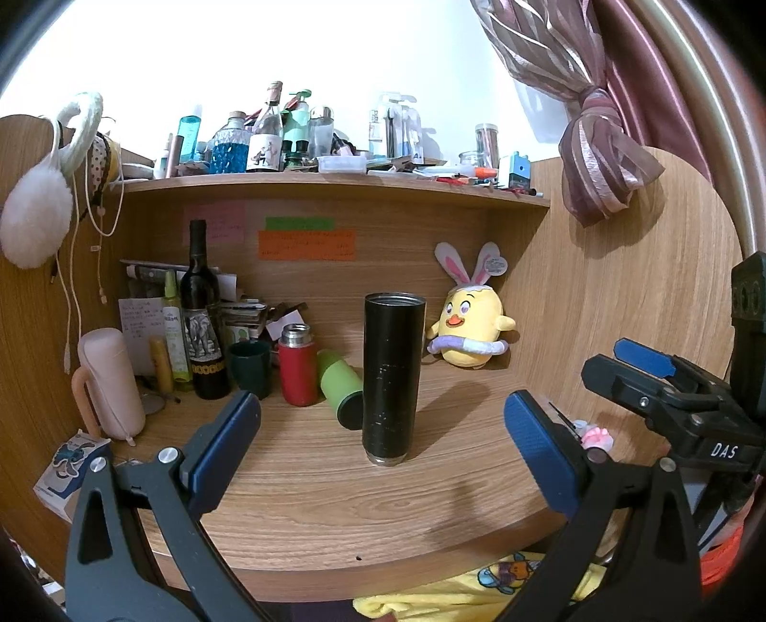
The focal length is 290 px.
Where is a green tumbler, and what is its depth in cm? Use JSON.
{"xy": [341, 388], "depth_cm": 40.6}
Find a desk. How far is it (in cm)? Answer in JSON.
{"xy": [335, 503], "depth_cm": 26.6}
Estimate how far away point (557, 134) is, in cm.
45.2
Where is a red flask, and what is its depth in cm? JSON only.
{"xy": [297, 366], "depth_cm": 42.6}
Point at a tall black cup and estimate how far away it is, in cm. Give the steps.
Pixel: (393, 378)
Opposite edges: (363, 378), (419, 379)
Size in pixels = √((419 - 363)² + (379 - 378)²) = 56 px
Physical size ≈ 5.9 cm
Depth = focal length · physical size / size in pixels = 290 · 5.9 / 56 = 30.6 cm
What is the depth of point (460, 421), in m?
0.427
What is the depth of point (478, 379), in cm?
56.9
